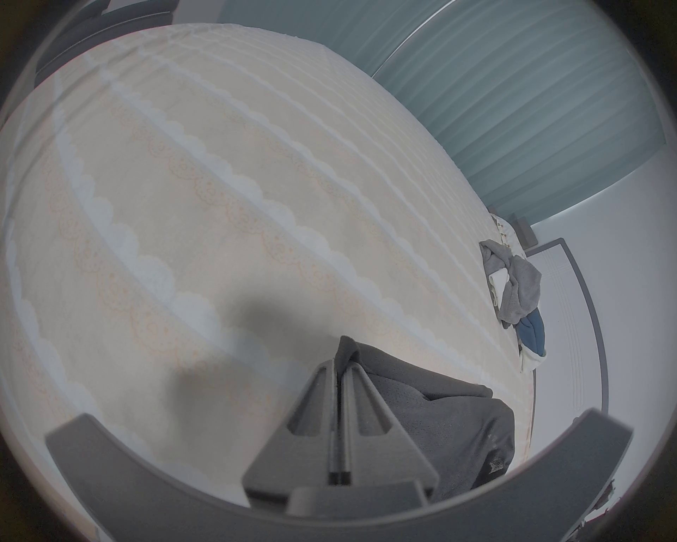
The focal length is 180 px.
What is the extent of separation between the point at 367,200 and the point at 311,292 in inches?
4.55

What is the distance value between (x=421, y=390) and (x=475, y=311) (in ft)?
0.707

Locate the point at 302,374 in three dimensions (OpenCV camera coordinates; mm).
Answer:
(-19, 56, 91)

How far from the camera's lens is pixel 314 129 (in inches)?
6.81

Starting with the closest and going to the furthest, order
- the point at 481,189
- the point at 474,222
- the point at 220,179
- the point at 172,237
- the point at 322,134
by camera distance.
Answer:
the point at 172,237, the point at 220,179, the point at 322,134, the point at 474,222, the point at 481,189

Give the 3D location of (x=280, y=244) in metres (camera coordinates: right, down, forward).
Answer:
(-0.035, -0.016, 0.109)

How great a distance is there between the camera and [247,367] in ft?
0.255

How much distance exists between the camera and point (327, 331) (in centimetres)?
10.8

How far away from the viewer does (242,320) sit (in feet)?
0.276

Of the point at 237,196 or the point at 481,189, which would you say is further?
the point at 481,189

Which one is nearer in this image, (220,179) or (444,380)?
(220,179)

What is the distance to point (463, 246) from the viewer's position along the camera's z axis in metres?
0.315

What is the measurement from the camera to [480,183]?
3.526 feet

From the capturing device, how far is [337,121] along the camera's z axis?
0.211 m

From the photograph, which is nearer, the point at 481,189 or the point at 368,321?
the point at 368,321

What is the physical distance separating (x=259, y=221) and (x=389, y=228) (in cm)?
12.7

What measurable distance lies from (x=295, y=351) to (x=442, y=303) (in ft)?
0.590

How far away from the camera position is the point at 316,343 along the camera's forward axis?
10.2cm

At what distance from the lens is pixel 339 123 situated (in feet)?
0.694

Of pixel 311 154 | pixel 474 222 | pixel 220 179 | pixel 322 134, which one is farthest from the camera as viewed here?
pixel 474 222

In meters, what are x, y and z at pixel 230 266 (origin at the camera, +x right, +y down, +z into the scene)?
(-0.057, -0.003, 0.089)

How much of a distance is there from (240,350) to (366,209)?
0.154m

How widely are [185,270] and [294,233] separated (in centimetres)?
6.8
